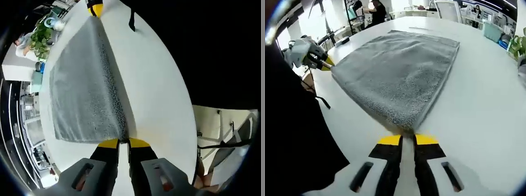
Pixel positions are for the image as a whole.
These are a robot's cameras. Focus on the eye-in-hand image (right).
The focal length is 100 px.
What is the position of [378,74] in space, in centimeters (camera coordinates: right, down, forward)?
(-3.9, -5.1, 20.8)

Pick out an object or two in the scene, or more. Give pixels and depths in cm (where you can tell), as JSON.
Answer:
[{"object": "teal box", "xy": [491, 32]}, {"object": "potted plant", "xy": [525, 45]}, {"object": "towel", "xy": [395, 72], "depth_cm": 20.2}]

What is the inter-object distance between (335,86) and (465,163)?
12.44 inches

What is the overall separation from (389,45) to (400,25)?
1.346 feet

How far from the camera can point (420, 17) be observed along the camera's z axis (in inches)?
29.16

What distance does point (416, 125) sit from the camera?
0.423 feet

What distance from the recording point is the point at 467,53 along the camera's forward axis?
0.216 m

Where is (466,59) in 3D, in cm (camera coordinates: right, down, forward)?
(20.2, -10.9, 19.9)

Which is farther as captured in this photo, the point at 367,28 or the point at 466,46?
the point at 367,28

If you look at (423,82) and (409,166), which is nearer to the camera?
(409,166)

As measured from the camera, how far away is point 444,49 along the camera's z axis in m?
0.236

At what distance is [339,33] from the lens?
4.765 ft

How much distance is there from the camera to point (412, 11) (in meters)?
2.051

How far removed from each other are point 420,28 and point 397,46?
0.288 m

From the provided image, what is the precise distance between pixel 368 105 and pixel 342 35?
2.501 meters

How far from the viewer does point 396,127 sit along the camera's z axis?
13.5 cm

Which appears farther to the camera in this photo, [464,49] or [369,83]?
[464,49]

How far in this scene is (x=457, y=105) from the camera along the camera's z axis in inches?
5.26
